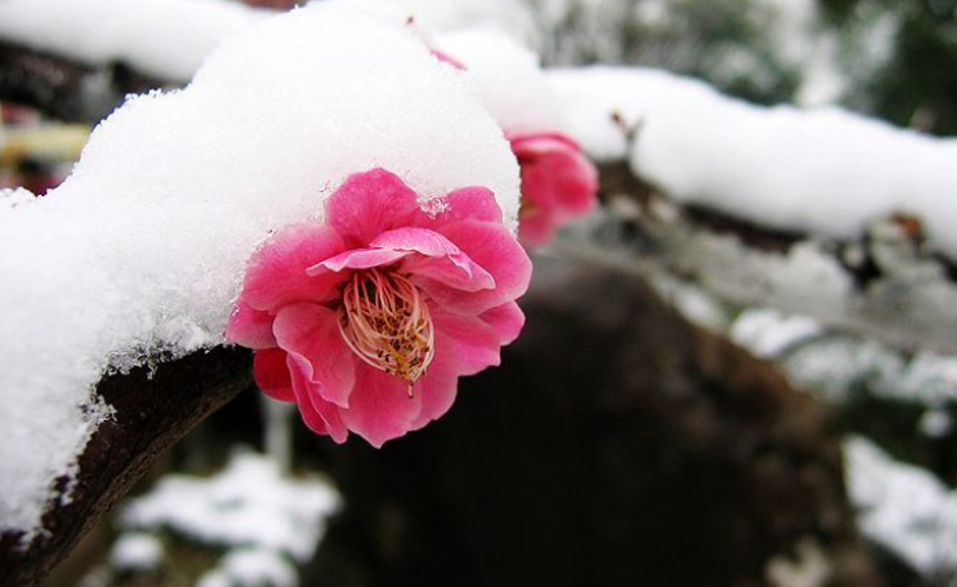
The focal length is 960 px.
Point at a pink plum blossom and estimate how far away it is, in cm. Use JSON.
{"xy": [381, 307], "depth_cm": 8.9}
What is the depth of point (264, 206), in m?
0.089
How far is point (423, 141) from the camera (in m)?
0.092
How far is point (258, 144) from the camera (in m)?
0.092
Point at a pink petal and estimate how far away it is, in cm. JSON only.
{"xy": [437, 258], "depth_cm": 8.7}
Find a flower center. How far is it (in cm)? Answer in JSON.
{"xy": [387, 323], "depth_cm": 8.9}
